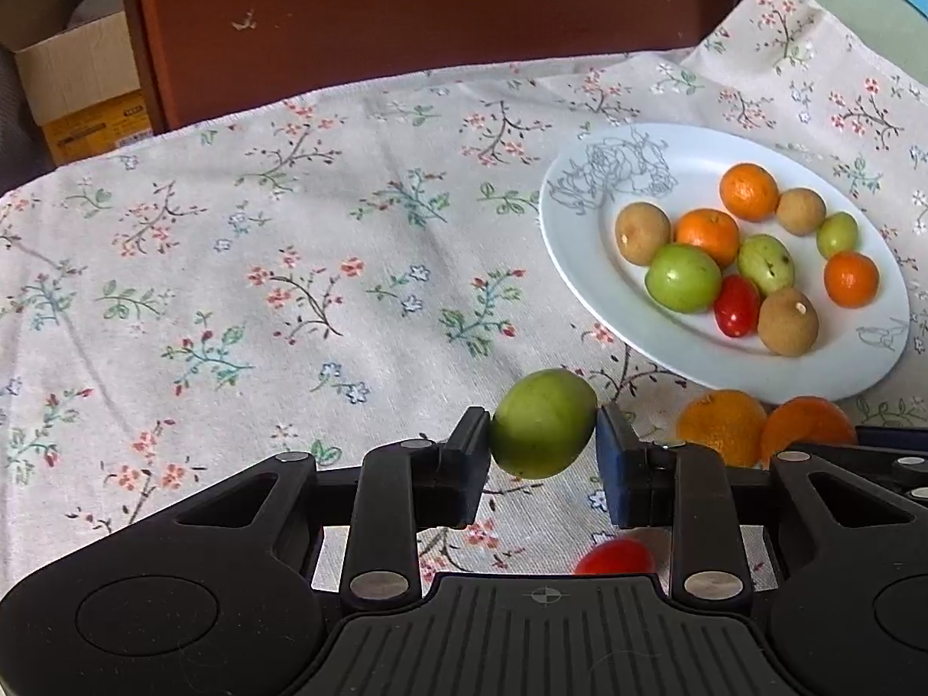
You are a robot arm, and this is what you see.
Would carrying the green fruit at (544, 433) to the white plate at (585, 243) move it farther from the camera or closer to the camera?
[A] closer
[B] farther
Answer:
[B] farther
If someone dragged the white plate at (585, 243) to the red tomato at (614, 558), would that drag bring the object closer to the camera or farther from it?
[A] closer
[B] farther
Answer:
[A] closer
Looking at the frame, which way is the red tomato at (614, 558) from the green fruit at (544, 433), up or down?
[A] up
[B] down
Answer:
[B] down
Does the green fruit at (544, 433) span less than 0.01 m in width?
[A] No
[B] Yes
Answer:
[A] No
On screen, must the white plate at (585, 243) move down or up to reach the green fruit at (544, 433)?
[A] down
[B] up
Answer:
[A] down
